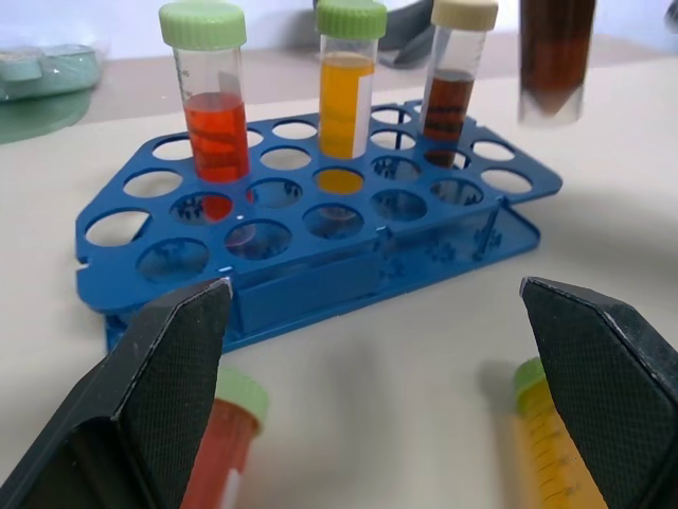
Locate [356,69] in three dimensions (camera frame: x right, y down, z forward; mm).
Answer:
(9, -90, 202)

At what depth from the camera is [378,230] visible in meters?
0.186

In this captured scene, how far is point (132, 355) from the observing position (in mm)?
63

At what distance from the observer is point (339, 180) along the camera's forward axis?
222 millimetres

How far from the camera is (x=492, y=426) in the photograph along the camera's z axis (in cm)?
16.2

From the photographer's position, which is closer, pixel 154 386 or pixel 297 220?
pixel 154 386

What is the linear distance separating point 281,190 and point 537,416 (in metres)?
0.151

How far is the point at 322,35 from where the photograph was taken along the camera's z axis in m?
0.193

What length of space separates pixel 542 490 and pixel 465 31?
0.693ft

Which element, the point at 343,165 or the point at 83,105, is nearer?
the point at 343,165

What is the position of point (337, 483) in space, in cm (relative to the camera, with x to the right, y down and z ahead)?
(0.0, 7.8, 14.4)

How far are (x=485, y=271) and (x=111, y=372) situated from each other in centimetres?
20.8

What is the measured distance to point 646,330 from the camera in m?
0.068

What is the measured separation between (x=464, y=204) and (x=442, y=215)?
0.026 m

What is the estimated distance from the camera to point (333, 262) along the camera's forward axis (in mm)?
184

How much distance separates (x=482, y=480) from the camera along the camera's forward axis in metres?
0.146

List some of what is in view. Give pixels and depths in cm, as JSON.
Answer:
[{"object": "yellow tube", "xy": [350, 89], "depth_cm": 20.7}, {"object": "brown tube", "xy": [455, 81], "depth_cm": 23.5}, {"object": "red tube", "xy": [212, 123], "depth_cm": 19.1}]

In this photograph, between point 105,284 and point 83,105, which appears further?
point 83,105
